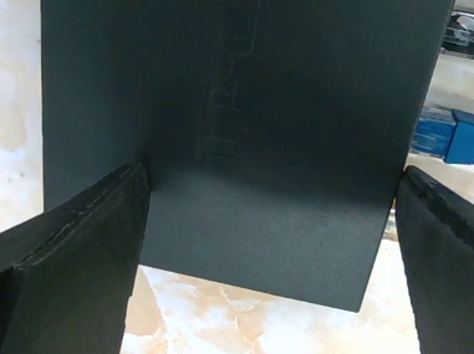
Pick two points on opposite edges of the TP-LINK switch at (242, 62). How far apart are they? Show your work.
Physical span ≈ 10.0 cm
Opposite edges: (41, 62), (436, 62)
Apparent span = 436 − 41 = 395 px
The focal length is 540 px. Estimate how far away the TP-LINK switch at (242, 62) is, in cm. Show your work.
Depth = focal length × physical span / apparent span = 540 × 10.0 / 395 = 13.7 cm
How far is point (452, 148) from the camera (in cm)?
14.5
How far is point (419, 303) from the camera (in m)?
0.12
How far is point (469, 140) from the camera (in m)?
0.14
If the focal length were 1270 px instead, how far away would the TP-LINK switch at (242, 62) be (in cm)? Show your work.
Depth = focal length × physical span / apparent span = 1270 × 10.0 / 395 = 32.2 cm
